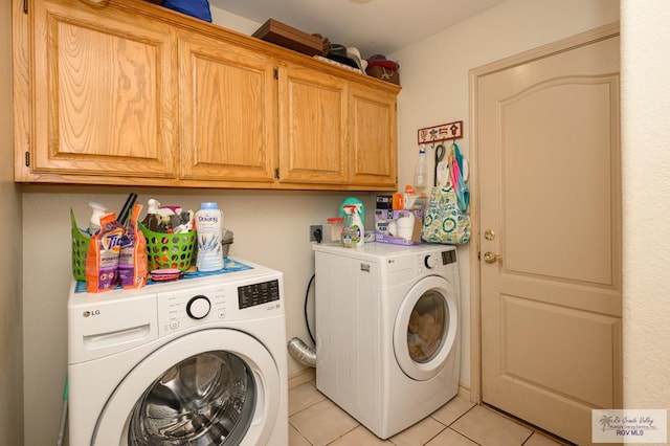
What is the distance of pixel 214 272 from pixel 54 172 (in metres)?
0.69

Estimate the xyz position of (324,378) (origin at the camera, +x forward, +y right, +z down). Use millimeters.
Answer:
(2049, -71, 1001)

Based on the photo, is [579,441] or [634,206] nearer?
[634,206]

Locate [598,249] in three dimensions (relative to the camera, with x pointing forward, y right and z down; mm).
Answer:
(1544, 1277, 130)

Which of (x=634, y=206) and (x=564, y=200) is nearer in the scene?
(x=634, y=206)

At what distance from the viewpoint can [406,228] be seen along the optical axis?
199 centimetres

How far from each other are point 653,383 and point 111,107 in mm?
1794

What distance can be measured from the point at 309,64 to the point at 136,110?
0.98 meters

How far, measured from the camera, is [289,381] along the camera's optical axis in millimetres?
2146

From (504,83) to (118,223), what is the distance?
2050 millimetres

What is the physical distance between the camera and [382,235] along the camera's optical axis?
6.97 feet

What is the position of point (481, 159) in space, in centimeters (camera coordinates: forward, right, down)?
(196, 90, -39)

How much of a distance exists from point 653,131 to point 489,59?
160 cm

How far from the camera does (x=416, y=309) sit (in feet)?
6.23

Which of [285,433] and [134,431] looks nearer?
[134,431]

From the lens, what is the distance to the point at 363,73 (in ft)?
7.01

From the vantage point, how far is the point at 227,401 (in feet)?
4.13

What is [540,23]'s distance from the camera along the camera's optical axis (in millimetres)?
1683

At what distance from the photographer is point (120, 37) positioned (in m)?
1.30

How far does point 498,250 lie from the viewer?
1903mm

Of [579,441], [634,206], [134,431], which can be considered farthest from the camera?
[579,441]

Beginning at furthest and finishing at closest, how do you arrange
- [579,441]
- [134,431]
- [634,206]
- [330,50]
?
1. [330,50]
2. [579,441]
3. [134,431]
4. [634,206]

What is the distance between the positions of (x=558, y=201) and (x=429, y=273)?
0.76 meters
